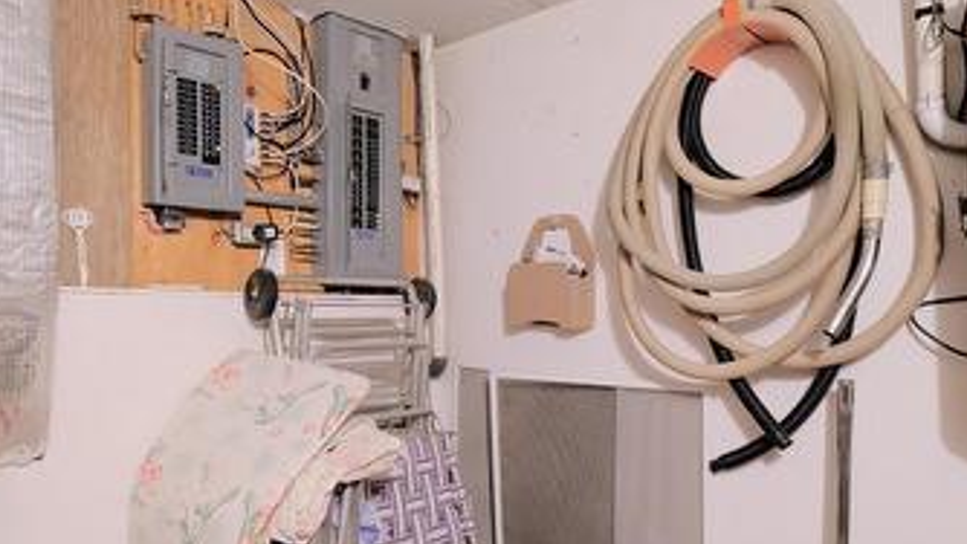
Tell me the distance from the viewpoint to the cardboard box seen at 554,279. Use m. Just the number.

1.89

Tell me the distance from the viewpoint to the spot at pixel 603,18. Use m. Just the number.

1.86

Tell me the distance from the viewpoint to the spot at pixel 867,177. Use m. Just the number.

1.40

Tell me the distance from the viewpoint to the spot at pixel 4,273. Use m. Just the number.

1.46

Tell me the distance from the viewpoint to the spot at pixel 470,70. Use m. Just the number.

2.18

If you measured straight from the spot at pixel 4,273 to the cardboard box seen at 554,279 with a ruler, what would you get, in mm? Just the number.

1074

